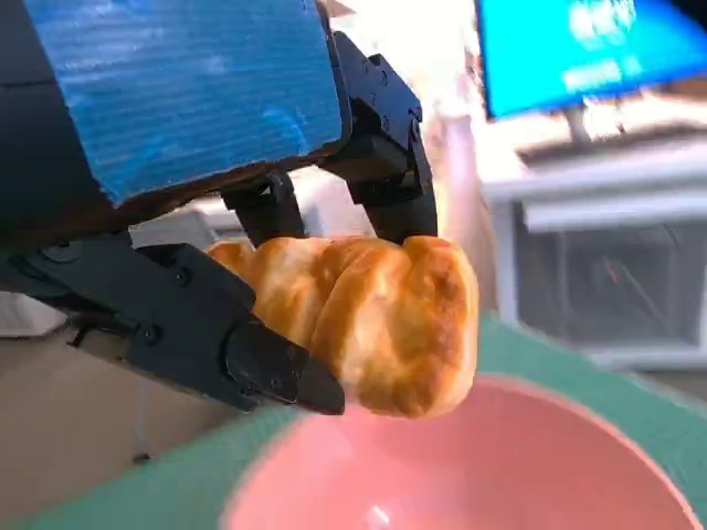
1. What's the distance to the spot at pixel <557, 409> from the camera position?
around 24.0 cm
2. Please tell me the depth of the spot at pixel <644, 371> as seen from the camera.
around 127.1 cm
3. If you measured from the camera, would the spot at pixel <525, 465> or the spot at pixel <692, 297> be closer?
the spot at pixel <525, 465>
